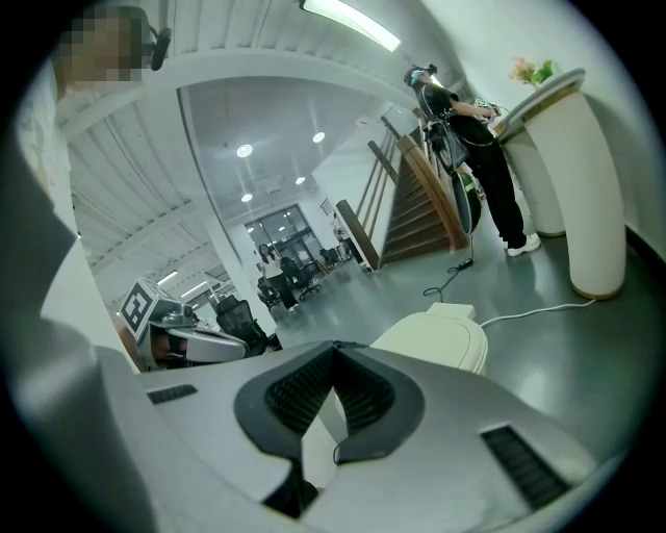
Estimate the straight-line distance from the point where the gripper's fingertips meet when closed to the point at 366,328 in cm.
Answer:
124.1

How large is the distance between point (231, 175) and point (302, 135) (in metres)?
2.953

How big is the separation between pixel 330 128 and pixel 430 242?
607.6cm

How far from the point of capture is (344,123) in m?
5.021

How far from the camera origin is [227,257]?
2398mm

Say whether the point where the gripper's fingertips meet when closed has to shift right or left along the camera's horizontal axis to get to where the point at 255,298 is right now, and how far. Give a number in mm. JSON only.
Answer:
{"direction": "left", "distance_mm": 1336}

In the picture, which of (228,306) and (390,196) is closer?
(228,306)

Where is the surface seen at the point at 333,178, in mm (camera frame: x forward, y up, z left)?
(2719, 1581, 13)

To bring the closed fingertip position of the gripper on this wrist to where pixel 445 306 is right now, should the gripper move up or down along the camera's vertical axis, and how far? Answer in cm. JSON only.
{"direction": "down", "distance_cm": 4.8}

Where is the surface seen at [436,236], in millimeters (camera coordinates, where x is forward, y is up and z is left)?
(1813, 342, -1329)

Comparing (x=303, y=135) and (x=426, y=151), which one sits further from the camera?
(x=303, y=135)

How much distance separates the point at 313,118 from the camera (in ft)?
14.070

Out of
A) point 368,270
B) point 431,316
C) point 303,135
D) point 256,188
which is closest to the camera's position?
point 431,316

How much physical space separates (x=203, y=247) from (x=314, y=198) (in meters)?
5.808

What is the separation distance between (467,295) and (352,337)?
896 mm

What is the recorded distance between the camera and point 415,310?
1028mm

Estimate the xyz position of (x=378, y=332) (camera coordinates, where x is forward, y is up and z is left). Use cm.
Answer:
(107.2, -51.1, -32.3)

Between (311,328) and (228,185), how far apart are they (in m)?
6.118

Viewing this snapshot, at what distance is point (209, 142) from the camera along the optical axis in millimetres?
3166

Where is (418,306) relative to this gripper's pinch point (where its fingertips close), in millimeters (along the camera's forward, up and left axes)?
(941, -267, -628)

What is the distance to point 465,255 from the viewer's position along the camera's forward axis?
3.977 feet

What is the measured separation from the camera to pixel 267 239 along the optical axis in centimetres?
685.9

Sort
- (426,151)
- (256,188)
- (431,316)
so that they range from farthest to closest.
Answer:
(256,188) > (426,151) > (431,316)

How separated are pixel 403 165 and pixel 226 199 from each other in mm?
6518

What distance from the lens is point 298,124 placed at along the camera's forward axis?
13.939 feet

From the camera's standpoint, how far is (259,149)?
436.4 centimetres

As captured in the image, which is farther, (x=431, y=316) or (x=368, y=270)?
(x=368, y=270)
